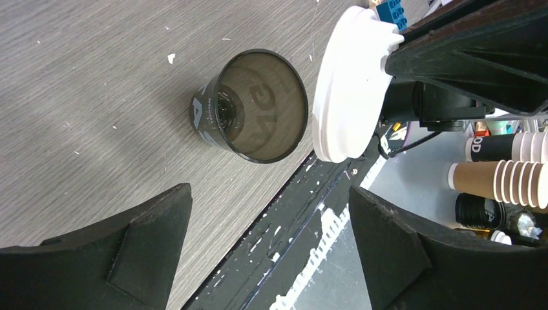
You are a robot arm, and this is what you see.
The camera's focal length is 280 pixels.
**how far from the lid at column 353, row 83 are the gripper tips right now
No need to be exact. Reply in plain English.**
Roughly 71 millimetres.

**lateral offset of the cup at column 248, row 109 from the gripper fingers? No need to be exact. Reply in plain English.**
My estimate is 25 millimetres to the left.

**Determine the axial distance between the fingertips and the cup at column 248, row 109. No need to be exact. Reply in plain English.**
Looks like 150 millimetres.

